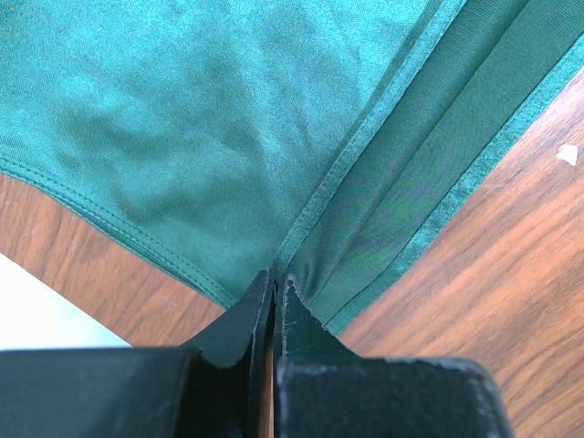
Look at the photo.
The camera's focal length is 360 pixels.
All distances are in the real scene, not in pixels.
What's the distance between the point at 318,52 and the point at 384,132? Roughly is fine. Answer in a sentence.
I'd say 0.04 m.
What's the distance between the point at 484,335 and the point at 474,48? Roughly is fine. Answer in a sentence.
I'd say 0.13 m.
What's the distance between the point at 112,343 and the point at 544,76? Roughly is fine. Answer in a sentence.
I'd say 0.26 m.
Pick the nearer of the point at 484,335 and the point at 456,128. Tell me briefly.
the point at 456,128
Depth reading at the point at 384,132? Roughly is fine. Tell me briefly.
Maybe 0.15 m.
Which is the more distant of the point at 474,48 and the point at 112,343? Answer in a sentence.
That's the point at 112,343.
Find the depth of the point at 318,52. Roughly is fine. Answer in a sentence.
It's roughly 0.14 m from the lens.
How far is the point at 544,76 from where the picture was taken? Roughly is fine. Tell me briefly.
Roughly 0.14 m.
